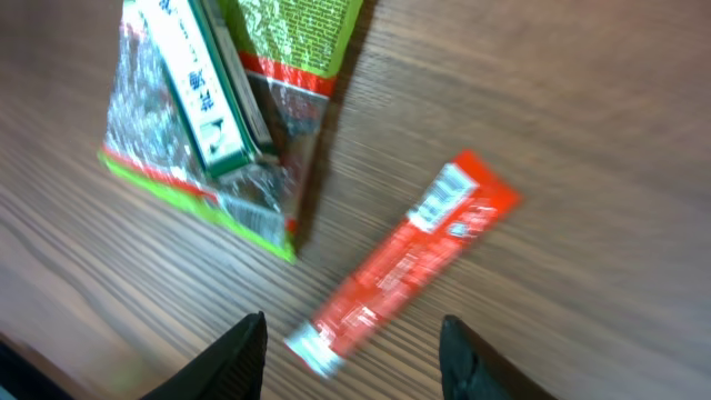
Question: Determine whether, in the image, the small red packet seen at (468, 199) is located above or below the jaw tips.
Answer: above

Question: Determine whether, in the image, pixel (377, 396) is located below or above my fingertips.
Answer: below

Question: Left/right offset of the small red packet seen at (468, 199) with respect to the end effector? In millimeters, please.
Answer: 55 millimetres right

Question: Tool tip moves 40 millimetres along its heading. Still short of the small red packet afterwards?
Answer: yes

